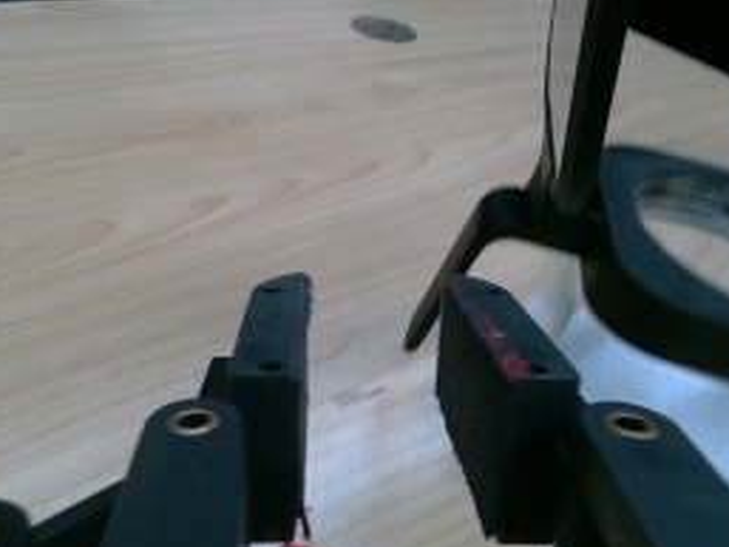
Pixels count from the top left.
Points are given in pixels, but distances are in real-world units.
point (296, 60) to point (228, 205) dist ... 6.4 inches
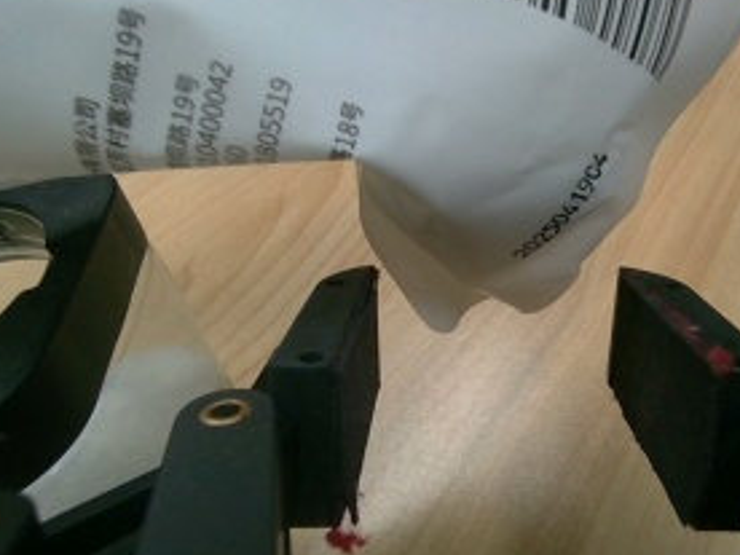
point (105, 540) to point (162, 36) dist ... 2.1 inches
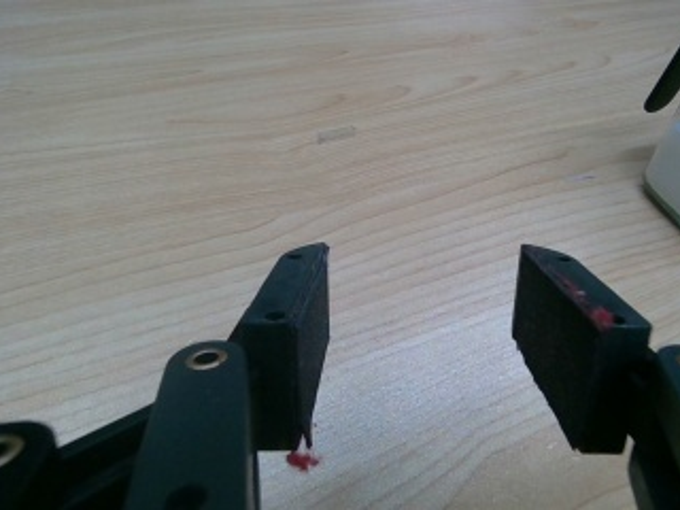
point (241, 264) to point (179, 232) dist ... 1.3 inches
